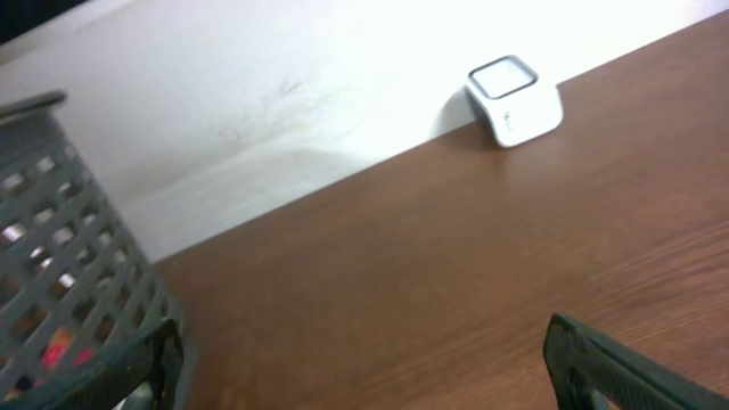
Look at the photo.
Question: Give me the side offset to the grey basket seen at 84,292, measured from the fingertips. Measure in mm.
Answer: The lateral move that lines the hand up with the grey basket seen at 84,292 is 231 mm left.

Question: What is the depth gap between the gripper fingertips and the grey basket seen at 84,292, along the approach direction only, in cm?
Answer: Counting only the direction the gripper points, the grey basket seen at 84,292 is ahead of the jaw tips by 16.8 cm.

